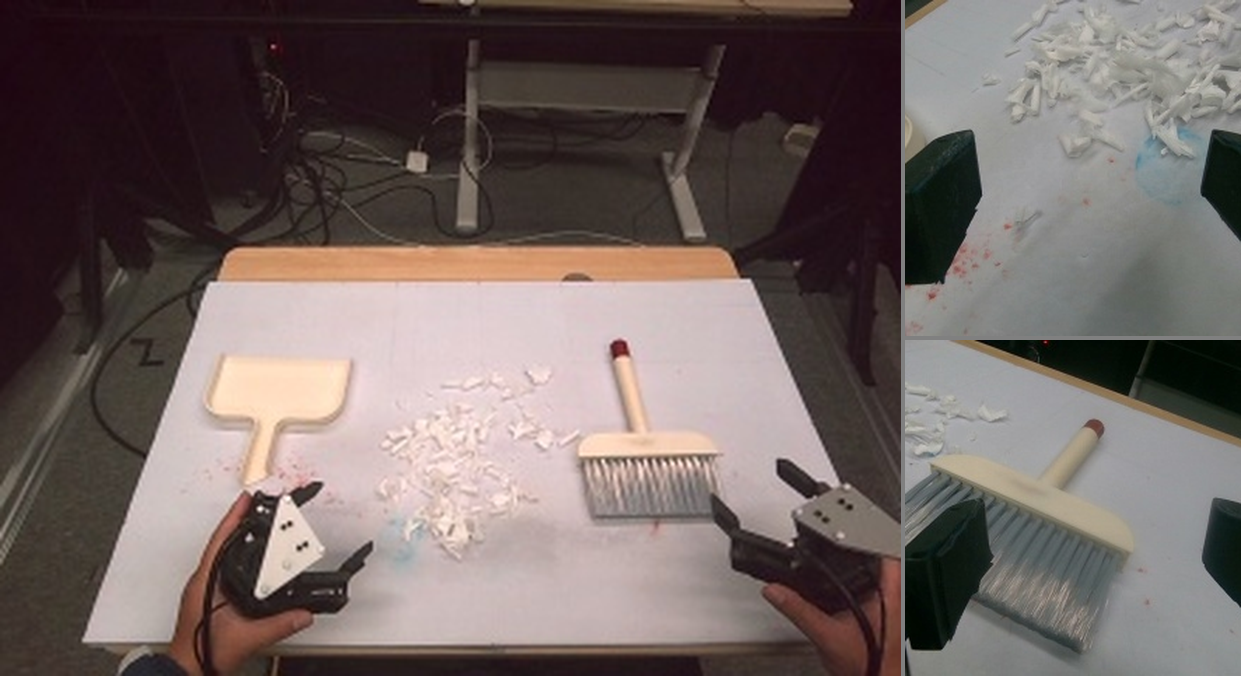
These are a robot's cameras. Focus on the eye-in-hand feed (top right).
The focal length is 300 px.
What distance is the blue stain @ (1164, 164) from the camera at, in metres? about 0.165 m
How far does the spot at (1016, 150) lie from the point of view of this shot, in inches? about 7.9 in
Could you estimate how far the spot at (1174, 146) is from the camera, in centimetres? about 16.7 cm
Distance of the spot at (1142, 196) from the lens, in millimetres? about 157 mm
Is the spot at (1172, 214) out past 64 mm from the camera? yep
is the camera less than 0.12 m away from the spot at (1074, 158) nope
